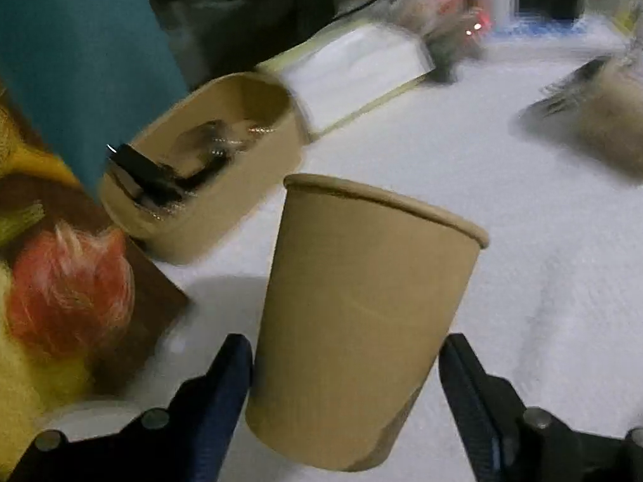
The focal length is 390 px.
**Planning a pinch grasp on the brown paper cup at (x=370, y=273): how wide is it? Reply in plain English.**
That'd be about 5.2 centimetres.

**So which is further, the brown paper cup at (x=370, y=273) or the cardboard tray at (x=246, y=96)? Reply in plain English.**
The cardboard tray, by depth.

